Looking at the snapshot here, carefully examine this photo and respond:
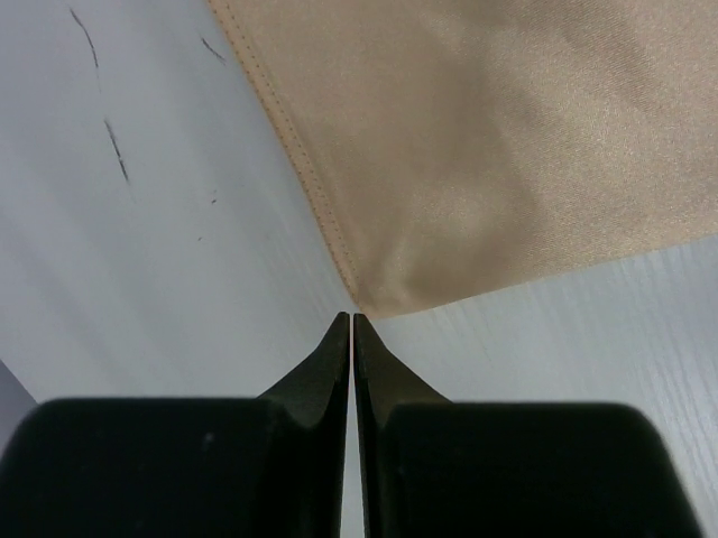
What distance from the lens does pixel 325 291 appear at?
178 millimetres

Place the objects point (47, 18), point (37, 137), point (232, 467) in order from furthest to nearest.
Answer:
point (37, 137)
point (47, 18)
point (232, 467)

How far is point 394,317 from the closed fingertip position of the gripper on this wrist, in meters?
0.030

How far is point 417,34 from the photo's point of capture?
126 millimetres

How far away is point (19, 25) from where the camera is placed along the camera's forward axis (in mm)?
168

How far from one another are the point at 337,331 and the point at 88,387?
22.4 cm

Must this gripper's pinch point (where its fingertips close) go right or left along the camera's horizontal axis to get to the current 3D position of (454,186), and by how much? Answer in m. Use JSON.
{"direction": "right", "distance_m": 0.032}

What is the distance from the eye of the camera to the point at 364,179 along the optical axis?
14.2 cm

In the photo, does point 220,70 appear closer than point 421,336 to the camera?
Yes

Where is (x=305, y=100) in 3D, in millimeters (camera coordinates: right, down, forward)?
(-18, -57, 145)

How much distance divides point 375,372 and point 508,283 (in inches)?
3.00

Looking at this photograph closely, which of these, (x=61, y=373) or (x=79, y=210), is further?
(x=61, y=373)

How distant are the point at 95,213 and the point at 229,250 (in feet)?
0.232

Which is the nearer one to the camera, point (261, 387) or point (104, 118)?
point (104, 118)

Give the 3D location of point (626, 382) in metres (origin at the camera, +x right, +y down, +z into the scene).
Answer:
(0.094, 0.039, 0.154)

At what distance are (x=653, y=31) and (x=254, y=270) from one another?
0.153m

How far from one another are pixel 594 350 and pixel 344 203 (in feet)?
0.330

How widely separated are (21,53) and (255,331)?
0.146 meters

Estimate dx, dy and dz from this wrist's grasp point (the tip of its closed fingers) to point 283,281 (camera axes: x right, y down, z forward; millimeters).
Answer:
(-29, -14, 34)

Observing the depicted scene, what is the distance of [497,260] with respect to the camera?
0.487ft

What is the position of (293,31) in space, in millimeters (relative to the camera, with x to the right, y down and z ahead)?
(-21, -75, 137)

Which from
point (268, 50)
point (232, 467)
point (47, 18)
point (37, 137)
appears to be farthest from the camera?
point (37, 137)

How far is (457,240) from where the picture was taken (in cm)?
14.1

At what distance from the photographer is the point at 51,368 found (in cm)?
27.5

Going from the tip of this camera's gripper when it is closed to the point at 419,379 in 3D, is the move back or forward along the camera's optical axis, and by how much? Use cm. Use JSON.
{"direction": "back", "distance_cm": 5.6}

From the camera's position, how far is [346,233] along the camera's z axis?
0.508ft

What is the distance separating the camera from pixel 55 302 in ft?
0.792
